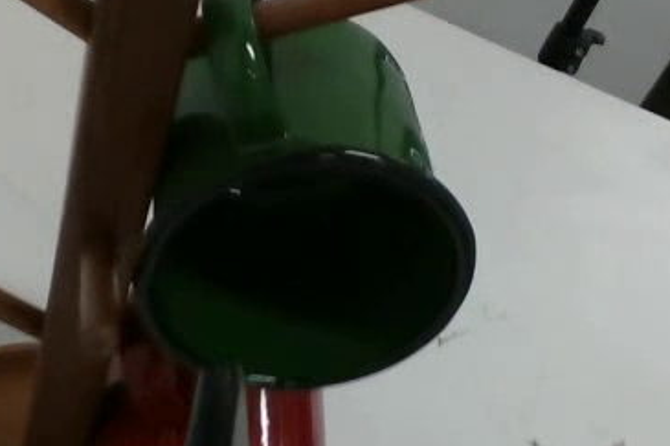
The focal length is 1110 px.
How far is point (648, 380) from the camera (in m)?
0.591
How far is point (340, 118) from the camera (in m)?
0.275
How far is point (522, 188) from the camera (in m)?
0.673
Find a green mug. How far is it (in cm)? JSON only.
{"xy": [311, 254], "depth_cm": 33.9}
